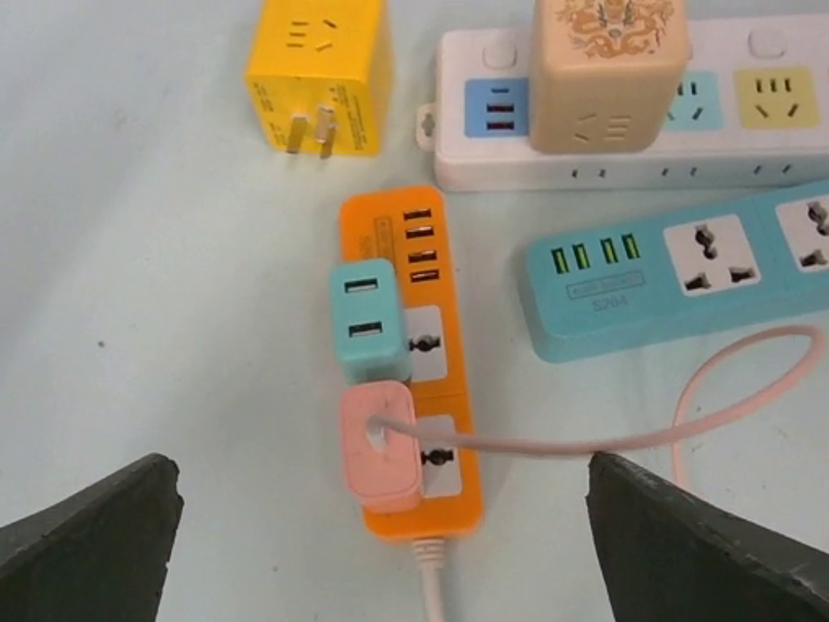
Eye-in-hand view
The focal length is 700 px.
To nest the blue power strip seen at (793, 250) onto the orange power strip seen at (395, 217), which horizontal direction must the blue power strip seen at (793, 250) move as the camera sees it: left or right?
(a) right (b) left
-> b
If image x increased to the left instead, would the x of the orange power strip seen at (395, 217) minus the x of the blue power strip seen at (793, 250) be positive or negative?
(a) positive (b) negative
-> a
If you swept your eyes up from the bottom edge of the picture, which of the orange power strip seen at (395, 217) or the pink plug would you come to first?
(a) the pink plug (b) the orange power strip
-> a
